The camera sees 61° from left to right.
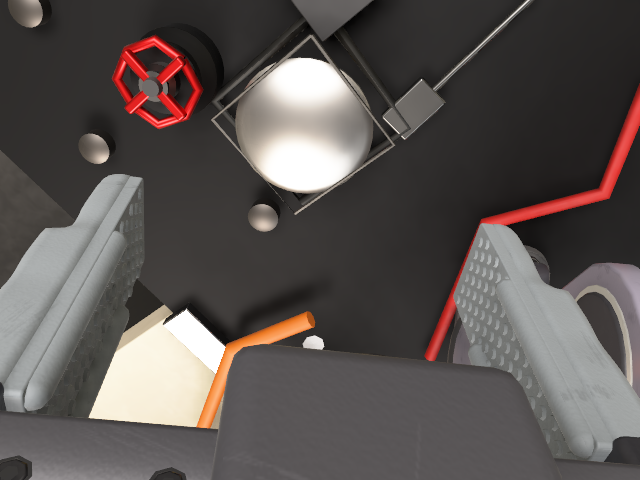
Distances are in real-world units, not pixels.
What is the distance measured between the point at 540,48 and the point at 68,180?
1.803 feet

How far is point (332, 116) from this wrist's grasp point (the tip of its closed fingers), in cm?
37.5

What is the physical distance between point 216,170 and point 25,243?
3.959ft

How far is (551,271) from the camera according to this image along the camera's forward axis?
64.6 centimetres

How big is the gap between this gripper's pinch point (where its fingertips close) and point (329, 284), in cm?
53.5

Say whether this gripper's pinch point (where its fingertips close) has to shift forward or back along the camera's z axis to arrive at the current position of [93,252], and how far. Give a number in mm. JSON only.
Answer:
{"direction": "back", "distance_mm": 44}

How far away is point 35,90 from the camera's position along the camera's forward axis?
1.989 feet

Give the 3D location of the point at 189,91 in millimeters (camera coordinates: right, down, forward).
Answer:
(-128, -146, 530)

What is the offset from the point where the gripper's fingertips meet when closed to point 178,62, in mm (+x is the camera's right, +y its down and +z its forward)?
(-125, -161, 330)

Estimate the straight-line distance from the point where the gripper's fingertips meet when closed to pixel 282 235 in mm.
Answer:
506

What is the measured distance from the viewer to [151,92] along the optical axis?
49.9cm

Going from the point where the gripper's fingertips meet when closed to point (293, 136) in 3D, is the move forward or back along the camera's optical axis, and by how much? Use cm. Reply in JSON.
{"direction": "forward", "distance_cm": 36.9}

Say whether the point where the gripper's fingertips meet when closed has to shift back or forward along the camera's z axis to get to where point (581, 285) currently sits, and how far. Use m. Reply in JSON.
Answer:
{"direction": "forward", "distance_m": 0.136}

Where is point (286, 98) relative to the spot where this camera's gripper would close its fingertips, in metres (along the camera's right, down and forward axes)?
(-0.029, -0.134, 0.352)

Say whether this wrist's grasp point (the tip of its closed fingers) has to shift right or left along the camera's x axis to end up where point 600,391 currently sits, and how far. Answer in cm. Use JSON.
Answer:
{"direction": "right", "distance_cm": 5.6}

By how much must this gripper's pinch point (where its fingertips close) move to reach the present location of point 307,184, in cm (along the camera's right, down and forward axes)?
(-1.0, -5.7, 39.2)

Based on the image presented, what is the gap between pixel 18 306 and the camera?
97 millimetres

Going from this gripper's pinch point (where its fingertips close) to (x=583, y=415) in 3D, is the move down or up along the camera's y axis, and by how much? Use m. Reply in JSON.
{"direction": "down", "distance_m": 0.032}

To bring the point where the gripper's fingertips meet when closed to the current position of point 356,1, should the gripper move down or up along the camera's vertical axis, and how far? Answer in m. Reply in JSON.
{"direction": "up", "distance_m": 0.219}

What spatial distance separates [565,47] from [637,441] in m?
0.520
